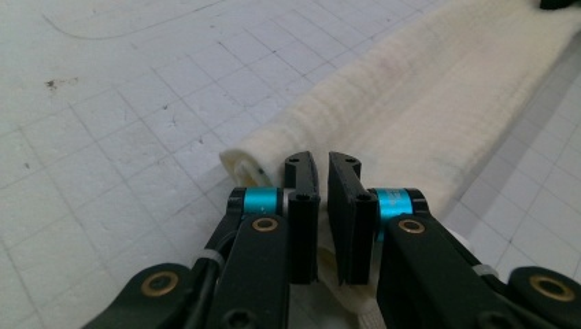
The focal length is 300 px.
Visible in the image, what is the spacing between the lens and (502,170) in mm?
143

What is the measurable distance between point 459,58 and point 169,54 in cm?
17.1

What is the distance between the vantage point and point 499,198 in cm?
13.4

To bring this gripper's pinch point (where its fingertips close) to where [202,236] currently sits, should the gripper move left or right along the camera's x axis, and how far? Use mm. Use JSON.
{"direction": "left", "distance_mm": 42}

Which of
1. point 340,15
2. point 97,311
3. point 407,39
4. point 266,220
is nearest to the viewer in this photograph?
point 266,220

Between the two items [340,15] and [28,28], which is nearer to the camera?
[28,28]

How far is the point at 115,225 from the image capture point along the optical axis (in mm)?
106

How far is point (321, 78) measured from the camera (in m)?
0.161

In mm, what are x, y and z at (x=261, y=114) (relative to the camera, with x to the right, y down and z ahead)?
(-14, -24, 142)

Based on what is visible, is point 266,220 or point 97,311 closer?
point 266,220

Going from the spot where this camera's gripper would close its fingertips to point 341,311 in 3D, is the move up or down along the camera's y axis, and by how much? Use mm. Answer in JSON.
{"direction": "down", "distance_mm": 36}

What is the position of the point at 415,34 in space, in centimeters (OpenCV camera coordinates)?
(7.5, -7.7, 17.7)

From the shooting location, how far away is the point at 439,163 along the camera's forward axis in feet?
0.396

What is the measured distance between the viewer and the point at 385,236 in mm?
71

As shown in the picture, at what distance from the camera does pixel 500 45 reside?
0.193m

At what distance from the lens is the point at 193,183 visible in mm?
119

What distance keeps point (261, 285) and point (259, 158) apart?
0.170 feet

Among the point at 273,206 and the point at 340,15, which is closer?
the point at 273,206

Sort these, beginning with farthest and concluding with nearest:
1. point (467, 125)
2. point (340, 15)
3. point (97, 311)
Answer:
point (340, 15)
point (467, 125)
point (97, 311)

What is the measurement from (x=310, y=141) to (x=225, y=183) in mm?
37

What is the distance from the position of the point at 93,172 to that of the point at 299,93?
9.8 centimetres

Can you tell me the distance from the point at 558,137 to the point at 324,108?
13.5 cm

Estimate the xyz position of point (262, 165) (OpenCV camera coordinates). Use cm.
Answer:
(-0.9, 0.0, 9.8)

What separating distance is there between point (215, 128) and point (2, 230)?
82mm

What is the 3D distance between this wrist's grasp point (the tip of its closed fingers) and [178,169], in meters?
0.056

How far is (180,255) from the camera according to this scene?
0.103 metres

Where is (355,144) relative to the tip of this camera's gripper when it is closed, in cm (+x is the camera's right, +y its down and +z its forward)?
(1.8, -1.6, 1.5)
